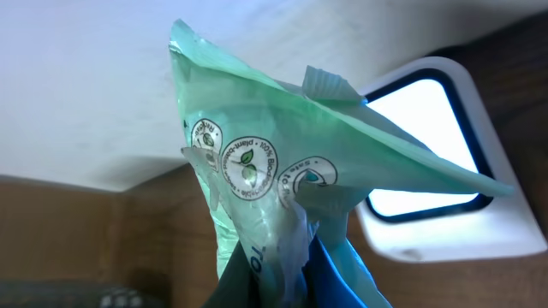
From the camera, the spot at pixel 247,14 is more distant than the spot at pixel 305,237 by 123 millimeters.
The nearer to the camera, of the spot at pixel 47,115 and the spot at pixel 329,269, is the spot at pixel 329,269.
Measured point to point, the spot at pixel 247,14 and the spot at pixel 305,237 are 172 millimeters apart.
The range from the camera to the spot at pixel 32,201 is 615 millimeters.
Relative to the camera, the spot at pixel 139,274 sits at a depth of 557 millimeters.
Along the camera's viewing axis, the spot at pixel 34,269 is 610 millimeters out.
